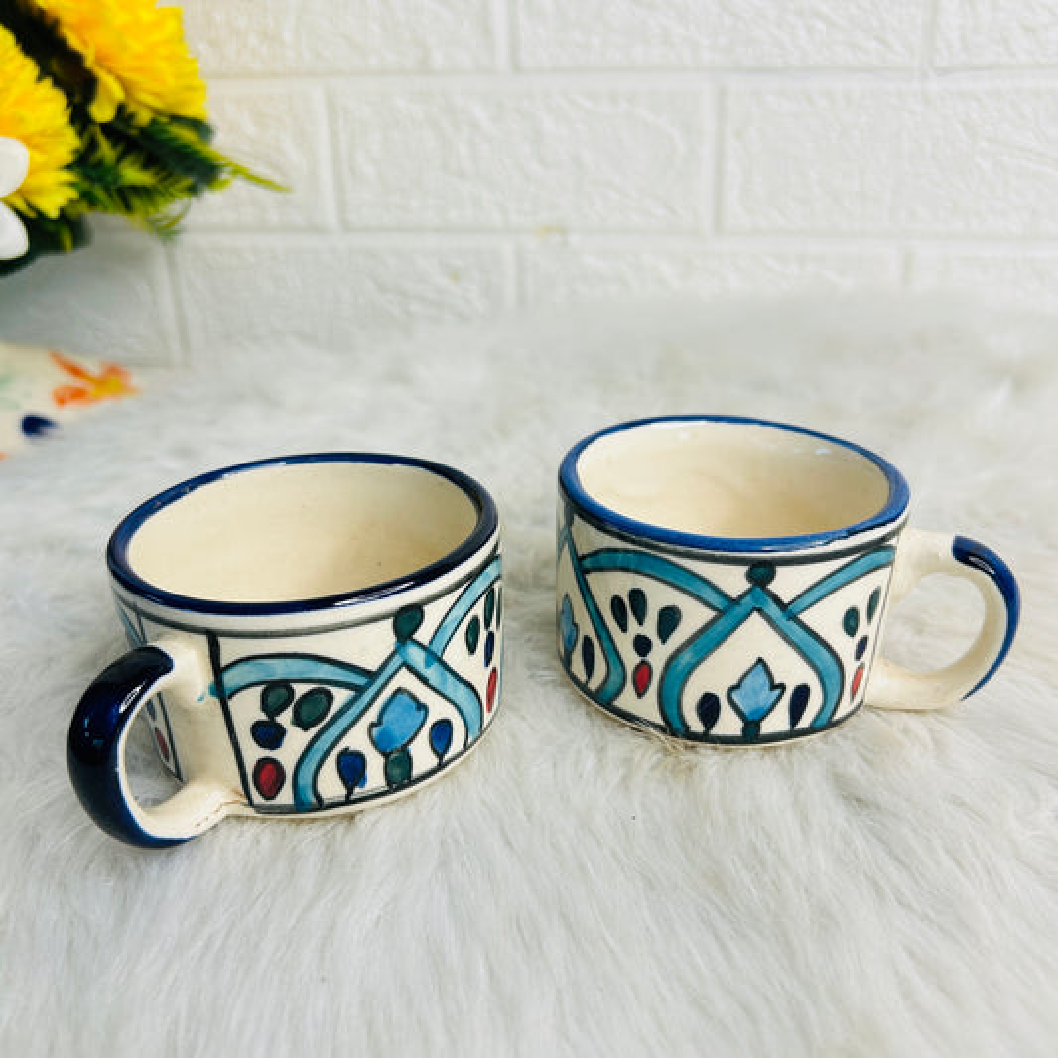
The cup handle located at x=110, y=753 and the ceramic cup located at x=749, y=582 sit about 144 millimeters from each other.
Along the camera's viewing axis, point x=644, y=904 is 354 millimeters out.
The cup handle located at x=110, y=753 appears at a camera distance of 330 millimeters.
In the real scene, point x=644, y=904 and point x=969, y=800 are separated by 85 millimeters, point to point.
The actual distance between point x=925, y=715 and point x=227, y=737 is close to 174 millimeters.
The camera is separated from the ceramic cup located at x=749, y=582 by 373 millimeters.
